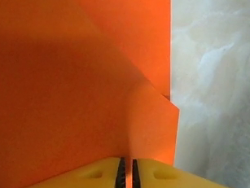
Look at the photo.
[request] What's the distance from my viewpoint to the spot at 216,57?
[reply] Approximately 115 mm.
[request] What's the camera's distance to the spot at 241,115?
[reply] Estimated at 149 mm.
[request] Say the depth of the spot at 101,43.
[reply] Approximately 74 mm.
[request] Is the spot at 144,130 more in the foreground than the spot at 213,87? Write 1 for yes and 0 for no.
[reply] 1
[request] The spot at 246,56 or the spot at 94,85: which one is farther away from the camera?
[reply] The spot at 246,56 is further away.
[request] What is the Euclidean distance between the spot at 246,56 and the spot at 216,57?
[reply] About 24 mm, straight-line.
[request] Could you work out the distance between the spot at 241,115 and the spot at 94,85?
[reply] Around 95 mm.
